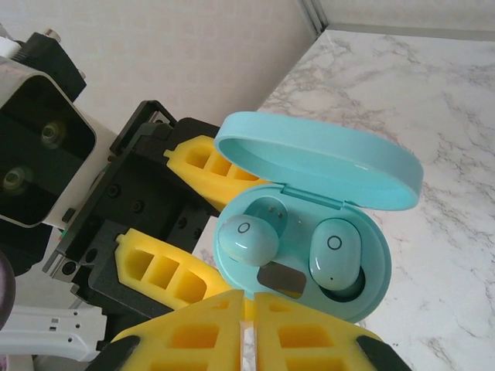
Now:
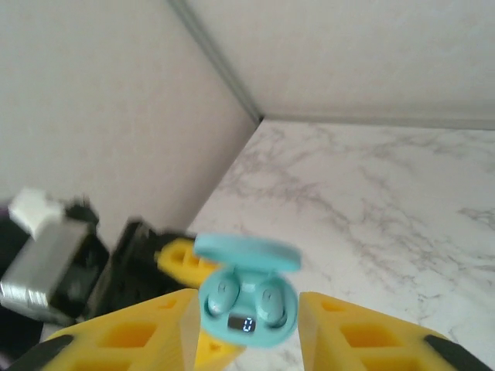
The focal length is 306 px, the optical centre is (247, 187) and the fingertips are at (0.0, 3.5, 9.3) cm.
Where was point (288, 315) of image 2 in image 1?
[369, 280]
